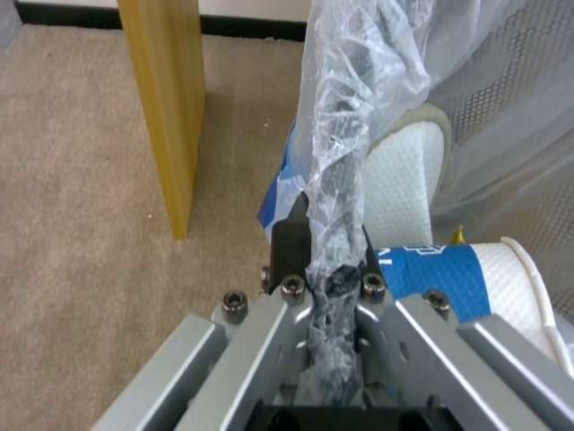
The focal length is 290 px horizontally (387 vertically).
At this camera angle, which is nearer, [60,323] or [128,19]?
[128,19]

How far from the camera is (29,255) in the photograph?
517 millimetres

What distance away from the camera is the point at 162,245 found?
55.6cm

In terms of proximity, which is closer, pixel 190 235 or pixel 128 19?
pixel 128 19

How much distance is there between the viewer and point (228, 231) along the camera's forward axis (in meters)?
0.584

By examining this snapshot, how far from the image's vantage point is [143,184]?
0.627m

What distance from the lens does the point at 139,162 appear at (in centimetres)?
65.9

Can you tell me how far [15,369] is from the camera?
424 mm

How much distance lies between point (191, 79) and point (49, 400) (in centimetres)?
47.2

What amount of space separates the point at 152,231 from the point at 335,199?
53.8 cm

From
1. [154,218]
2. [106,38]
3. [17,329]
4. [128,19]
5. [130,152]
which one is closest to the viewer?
[128,19]

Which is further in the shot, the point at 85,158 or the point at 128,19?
the point at 85,158

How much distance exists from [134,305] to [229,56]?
2.119 ft

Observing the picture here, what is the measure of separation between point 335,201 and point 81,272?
56.0 centimetres

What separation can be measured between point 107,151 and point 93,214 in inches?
5.59

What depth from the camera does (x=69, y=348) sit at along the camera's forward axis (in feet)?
1.468

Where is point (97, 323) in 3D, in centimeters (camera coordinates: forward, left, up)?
(47.1, 31.1, -13.2)

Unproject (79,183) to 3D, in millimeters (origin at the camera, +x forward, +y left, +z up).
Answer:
(611, 441, 50)

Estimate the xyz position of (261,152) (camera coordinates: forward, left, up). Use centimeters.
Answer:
(70.9, 6.4, 11.4)

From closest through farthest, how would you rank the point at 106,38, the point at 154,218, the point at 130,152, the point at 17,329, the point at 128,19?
1. the point at 128,19
2. the point at 17,329
3. the point at 154,218
4. the point at 130,152
5. the point at 106,38

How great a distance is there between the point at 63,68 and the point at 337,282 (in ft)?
3.307

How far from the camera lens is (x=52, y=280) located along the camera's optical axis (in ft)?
1.637

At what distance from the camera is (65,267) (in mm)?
514
